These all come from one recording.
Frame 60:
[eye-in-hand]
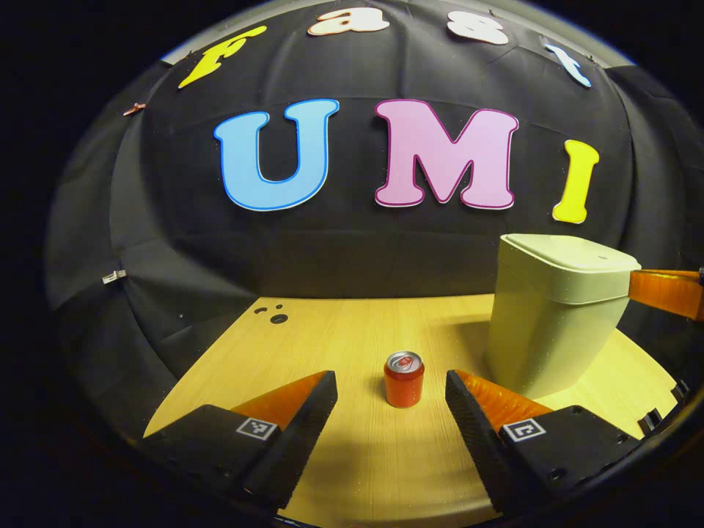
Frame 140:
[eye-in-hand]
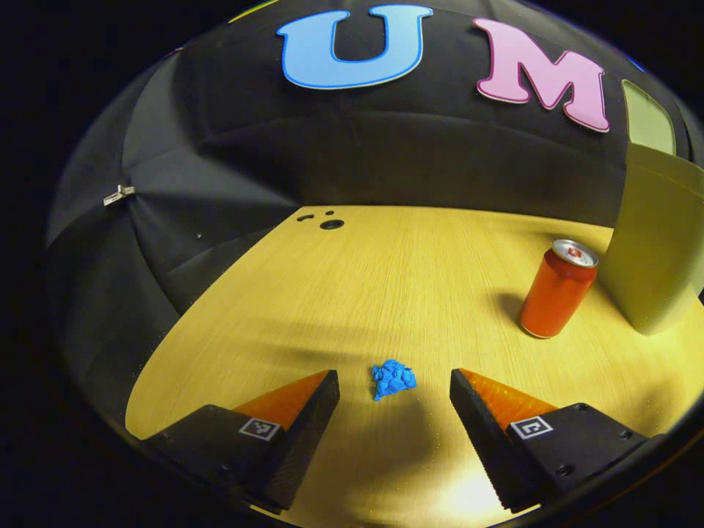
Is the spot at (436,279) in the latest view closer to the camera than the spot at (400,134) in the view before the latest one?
Yes
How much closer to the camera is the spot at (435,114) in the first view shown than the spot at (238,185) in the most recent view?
5.0 inches
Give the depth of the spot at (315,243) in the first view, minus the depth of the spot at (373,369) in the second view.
16.6 inches
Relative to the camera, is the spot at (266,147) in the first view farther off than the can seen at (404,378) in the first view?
Yes
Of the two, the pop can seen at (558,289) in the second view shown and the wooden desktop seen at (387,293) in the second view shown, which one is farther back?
The wooden desktop
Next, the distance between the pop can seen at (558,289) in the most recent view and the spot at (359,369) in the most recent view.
Roughly 8.2 inches
